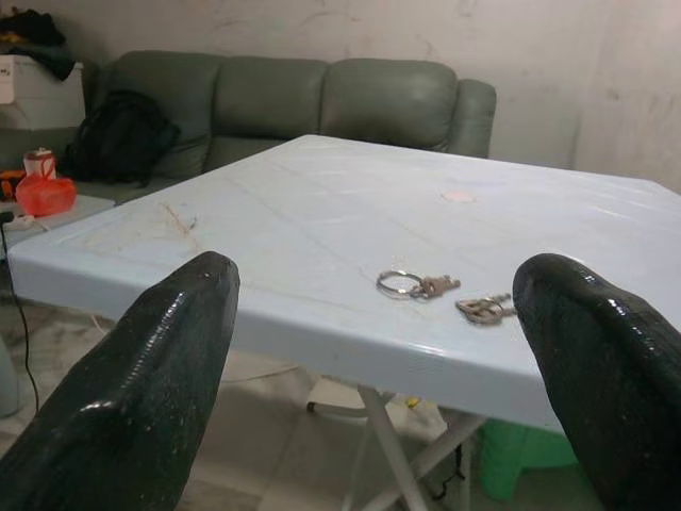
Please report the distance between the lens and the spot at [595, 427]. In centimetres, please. 7.2
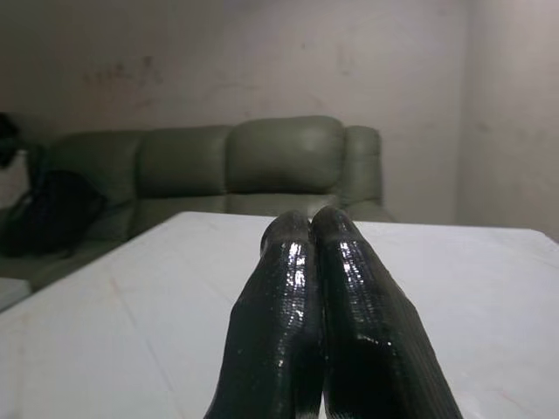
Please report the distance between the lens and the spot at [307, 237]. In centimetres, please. 7.9
